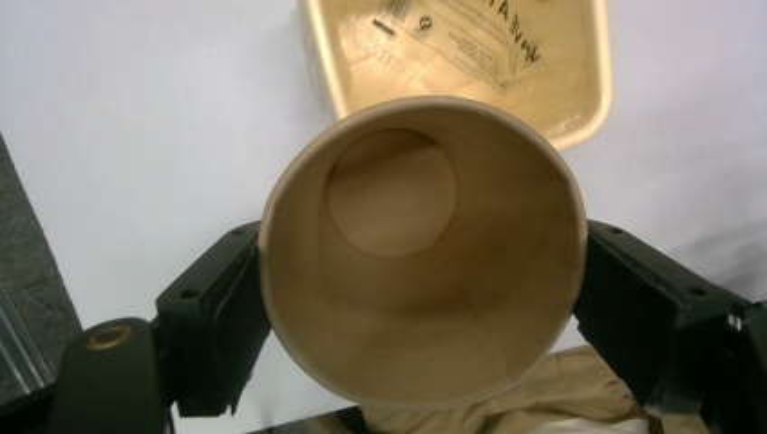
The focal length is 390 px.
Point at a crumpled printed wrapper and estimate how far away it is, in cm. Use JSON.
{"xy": [471, 46], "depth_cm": 32.6}
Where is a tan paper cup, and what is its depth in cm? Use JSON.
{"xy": [420, 252], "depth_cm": 16.7}
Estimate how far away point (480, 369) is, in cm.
9.2
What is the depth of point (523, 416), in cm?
52.2
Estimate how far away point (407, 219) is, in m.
0.163
